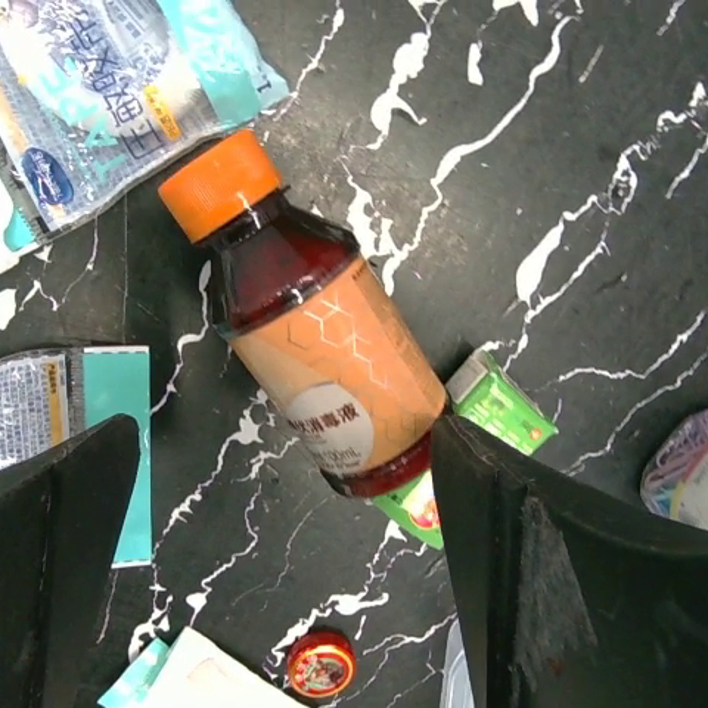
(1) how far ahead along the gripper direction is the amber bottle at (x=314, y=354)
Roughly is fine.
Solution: 9 millimeters
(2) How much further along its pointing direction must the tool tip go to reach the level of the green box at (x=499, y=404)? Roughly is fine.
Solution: 19 millimeters
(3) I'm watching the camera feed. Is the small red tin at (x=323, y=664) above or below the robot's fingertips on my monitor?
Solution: below
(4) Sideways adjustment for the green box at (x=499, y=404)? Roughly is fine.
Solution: right by 65 millimeters
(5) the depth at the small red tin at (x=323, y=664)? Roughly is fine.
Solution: 217 millimeters
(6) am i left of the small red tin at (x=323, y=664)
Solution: yes
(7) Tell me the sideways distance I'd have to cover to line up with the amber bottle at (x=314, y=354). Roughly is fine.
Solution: right by 8 millimeters
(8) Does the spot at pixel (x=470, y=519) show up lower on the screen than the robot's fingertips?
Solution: yes
